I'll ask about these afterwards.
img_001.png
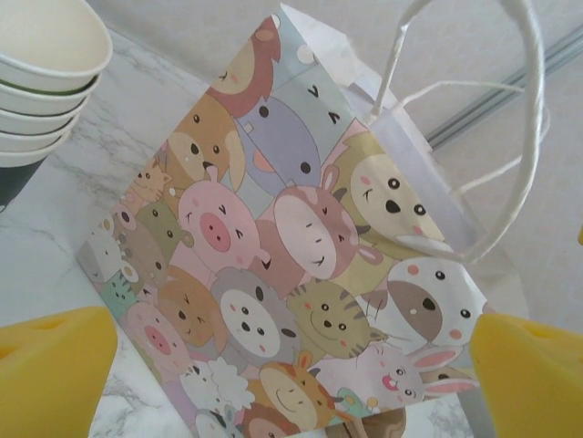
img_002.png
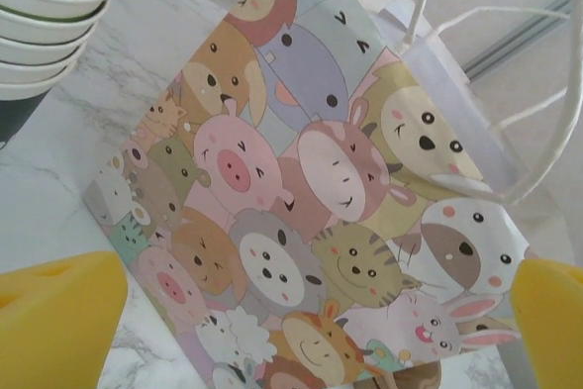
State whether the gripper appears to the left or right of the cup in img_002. Right
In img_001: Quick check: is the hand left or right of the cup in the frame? Right
